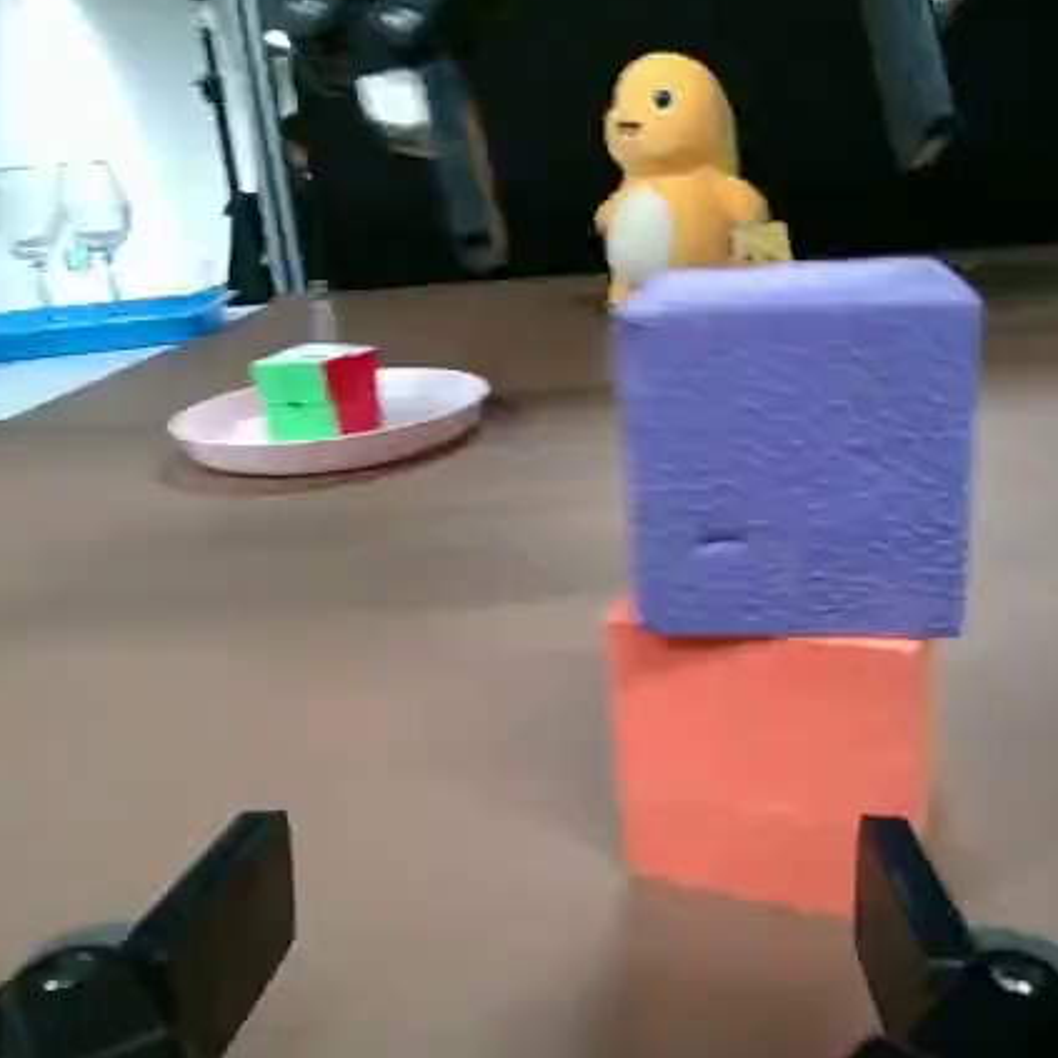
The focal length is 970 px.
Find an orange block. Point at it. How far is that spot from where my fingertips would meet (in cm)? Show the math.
Where the fingertips would meet: pixel (580, 829), depth: about 15.6 cm
Orange block: pixel (769, 751), depth: about 19.0 cm
Ahead = object depth - fingertip depth = 19.0 - 15.6 = 3.4 cm
Right of the fingertips: about 3.5 cm
Down from the fingertips: about -0.4 cm
Distance = sqrt(ahead^2 + right^2 + down^2) = sqrt(3.4^2 + 3.5^2 + (-0.4)^2) = 4.9 cm
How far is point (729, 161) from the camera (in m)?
0.902
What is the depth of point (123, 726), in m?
0.288
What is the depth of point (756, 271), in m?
0.185
